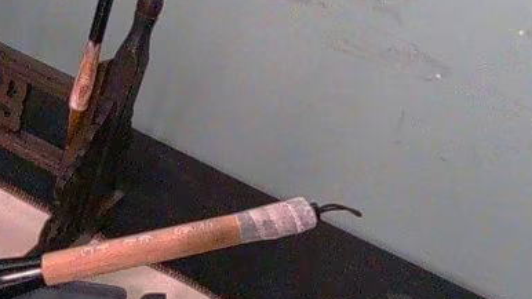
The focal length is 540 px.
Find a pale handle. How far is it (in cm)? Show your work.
Position in the image: (287, 218)
Edges: (43, 272), (314, 212)
Size in pixels = sqrt((314 - 43)^2 + (272 - 212)^2) = 278 px
True size: about 11.3 cm
Depth = focal length * true size / size in pixels = 540 * 11.3 / 278 = 21.9 cm
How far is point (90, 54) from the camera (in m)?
0.269
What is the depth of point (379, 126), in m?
0.438
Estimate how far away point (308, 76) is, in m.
0.440
